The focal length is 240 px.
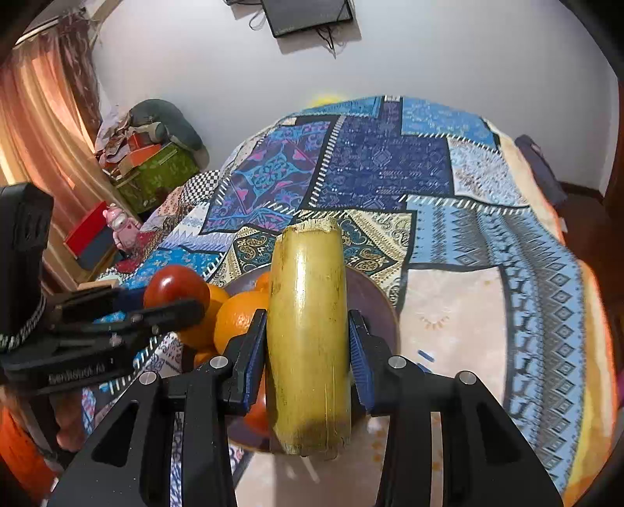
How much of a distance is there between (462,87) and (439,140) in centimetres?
98.2

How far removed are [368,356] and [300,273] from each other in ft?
0.143

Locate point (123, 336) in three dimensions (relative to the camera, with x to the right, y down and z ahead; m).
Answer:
(-0.093, 0.040, 0.094)

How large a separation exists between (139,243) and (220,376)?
3.099 ft

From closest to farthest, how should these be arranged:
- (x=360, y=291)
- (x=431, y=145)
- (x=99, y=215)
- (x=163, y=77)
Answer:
(x=360, y=291), (x=431, y=145), (x=99, y=215), (x=163, y=77)

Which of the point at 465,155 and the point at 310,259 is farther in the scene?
the point at 465,155

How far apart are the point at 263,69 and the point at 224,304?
1.332 m

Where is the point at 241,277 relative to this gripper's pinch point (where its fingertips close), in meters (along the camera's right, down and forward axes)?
(-0.070, -0.016, 0.129)

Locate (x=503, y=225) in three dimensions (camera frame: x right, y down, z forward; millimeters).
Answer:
(239, -40, 215)

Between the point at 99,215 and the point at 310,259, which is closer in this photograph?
the point at 310,259

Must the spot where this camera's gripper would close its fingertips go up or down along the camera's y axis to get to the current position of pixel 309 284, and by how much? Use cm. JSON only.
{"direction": "up", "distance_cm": 2.6}

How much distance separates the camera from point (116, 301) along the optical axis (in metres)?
0.141

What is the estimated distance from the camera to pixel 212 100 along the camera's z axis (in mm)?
1155

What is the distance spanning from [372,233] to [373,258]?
44mm

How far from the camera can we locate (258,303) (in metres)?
0.160

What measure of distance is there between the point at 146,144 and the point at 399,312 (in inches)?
64.55

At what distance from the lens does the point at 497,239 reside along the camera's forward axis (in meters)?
0.190

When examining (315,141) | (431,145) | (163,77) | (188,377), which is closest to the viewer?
(188,377)

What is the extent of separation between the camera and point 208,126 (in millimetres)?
1300

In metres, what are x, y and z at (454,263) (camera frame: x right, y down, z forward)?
(0.141, 0.004, 0.196)

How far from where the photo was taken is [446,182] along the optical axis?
285 mm

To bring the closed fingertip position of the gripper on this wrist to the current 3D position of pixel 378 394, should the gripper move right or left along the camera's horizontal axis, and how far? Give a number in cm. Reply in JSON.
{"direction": "right", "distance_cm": 2.2}

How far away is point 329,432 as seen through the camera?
0.080 meters

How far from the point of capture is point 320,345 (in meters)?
0.090

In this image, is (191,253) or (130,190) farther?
(130,190)

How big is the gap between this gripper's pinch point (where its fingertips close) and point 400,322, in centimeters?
9.4

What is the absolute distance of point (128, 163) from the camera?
105.4cm
